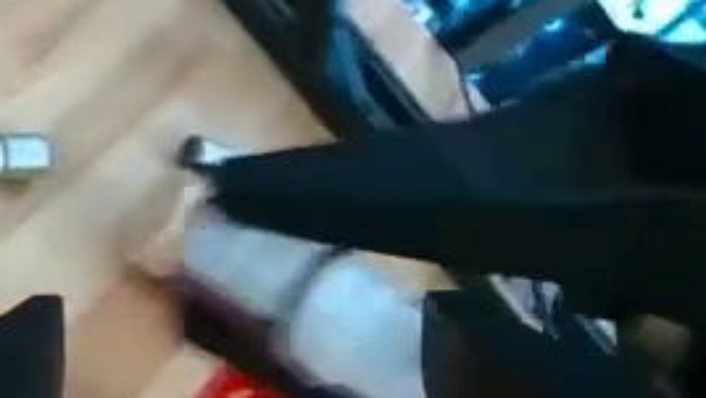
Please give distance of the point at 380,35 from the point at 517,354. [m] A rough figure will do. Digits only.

0.53

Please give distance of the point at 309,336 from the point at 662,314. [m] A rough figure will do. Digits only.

0.05

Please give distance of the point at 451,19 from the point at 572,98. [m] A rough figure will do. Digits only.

2.27

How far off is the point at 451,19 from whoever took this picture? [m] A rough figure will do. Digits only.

2.37

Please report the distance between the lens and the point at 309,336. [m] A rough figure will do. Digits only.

0.12

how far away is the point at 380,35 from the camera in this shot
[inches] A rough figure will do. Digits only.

24

